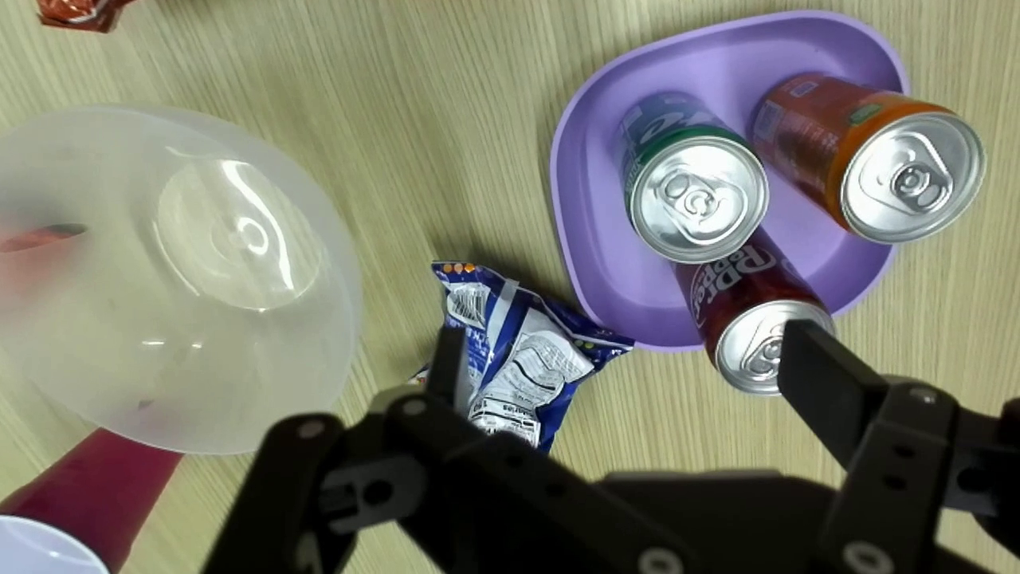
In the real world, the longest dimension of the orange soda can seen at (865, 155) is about 114 mm.
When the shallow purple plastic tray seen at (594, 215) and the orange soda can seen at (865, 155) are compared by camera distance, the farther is the shallow purple plastic tray.
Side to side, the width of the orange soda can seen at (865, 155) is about 61 mm.
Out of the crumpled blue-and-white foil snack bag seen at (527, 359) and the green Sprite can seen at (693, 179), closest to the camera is the green Sprite can.
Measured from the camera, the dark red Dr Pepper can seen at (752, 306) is 260 mm away.
